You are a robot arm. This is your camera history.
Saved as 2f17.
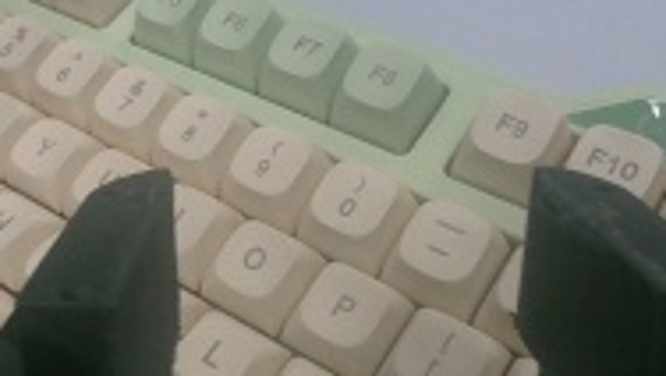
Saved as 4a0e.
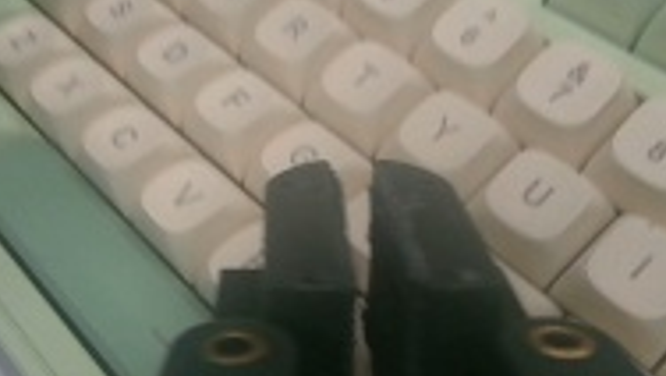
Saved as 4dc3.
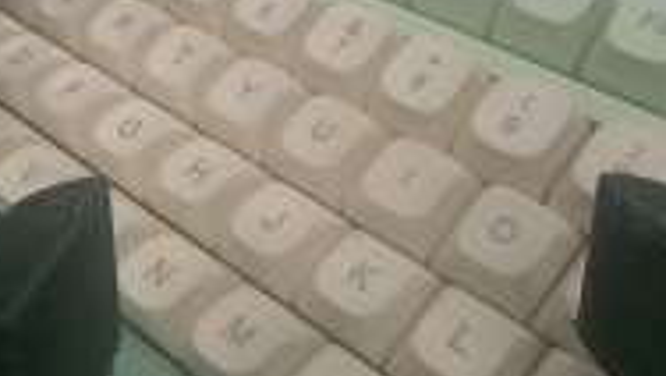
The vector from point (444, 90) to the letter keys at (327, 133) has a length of 2.2 cm.
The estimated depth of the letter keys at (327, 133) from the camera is 14.0 cm.
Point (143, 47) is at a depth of 16.2 cm.
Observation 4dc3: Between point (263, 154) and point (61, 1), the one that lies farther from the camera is point (61, 1).
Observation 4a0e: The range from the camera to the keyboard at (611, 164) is 12.1 cm.
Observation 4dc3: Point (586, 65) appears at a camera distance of 14.1 cm.
